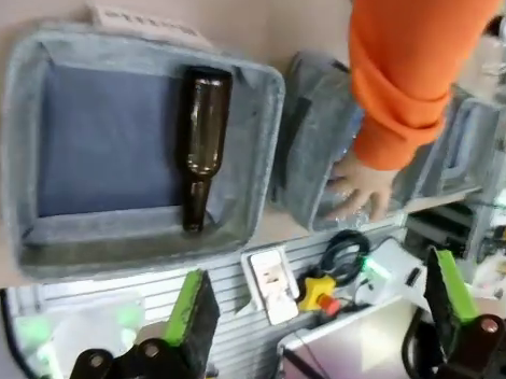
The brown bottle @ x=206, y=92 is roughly 5.1 cm across.
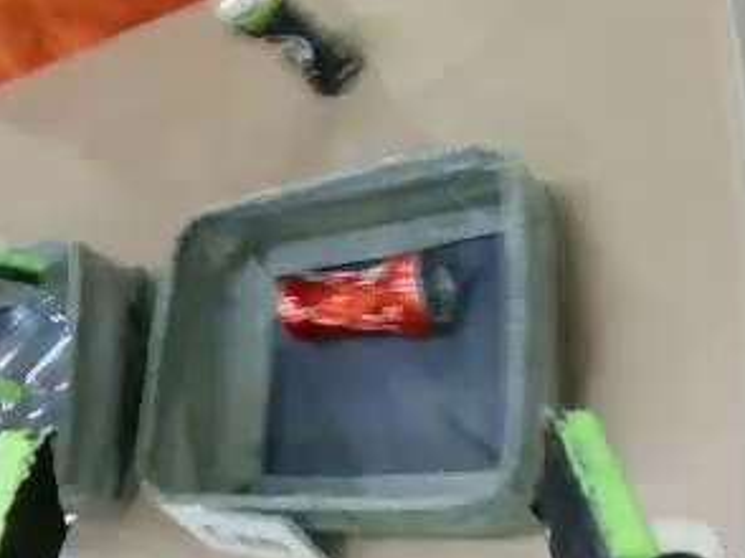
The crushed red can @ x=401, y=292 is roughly 4.4 cm across.
